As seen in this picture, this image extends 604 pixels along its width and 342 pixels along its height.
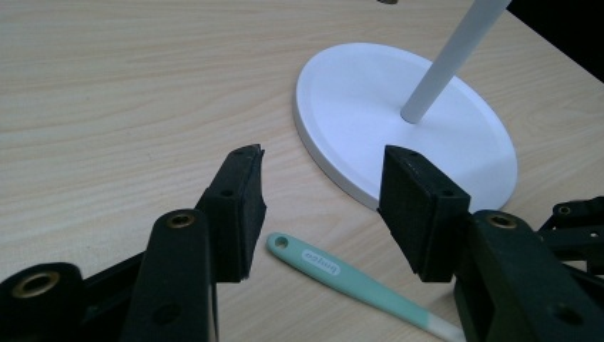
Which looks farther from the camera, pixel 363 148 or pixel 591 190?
pixel 591 190

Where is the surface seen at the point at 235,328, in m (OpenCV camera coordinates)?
(-0.035, 0.082, 0.160)

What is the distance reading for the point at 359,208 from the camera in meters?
0.221

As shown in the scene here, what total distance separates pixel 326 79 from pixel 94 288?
0.815ft

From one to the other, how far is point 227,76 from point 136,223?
0.478ft

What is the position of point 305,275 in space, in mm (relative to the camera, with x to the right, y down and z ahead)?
(2, 62, 185)

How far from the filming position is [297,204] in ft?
0.693

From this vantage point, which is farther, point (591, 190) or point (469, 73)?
point (469, 73)

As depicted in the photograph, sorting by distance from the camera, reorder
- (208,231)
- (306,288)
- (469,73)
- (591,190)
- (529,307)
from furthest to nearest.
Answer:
(469,73) > (591,190) > (306,288) > (208,231) > (529,307)

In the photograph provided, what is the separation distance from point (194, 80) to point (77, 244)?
14.8cm

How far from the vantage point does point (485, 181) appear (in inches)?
9.98

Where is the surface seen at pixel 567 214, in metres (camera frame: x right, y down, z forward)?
(0.152, 0.025, 0.175)

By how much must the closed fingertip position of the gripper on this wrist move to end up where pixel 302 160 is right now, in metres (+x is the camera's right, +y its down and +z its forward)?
(-0.009, -0.016, 0.121)

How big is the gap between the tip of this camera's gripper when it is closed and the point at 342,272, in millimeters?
88

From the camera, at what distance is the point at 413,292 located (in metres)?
0.195

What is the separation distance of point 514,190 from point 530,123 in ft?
0.384

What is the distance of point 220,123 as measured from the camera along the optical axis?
23.6 centimetres

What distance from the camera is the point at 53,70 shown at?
0.226 metres

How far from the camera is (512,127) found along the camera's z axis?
1.072 feet

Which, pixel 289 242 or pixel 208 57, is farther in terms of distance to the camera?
pixel 208 57

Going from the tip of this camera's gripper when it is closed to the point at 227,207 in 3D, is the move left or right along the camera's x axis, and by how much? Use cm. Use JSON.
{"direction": "left", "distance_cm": 2.8}

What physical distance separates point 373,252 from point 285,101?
5.62 inches

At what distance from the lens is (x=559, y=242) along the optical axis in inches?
5.99

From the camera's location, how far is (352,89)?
0.917ft

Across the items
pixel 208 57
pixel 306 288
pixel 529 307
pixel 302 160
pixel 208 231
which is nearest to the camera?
pixel 529 307

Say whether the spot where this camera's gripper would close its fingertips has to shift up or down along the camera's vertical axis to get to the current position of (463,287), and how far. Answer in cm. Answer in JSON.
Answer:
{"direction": "down", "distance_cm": 2.0}

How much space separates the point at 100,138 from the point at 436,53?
1.208ft
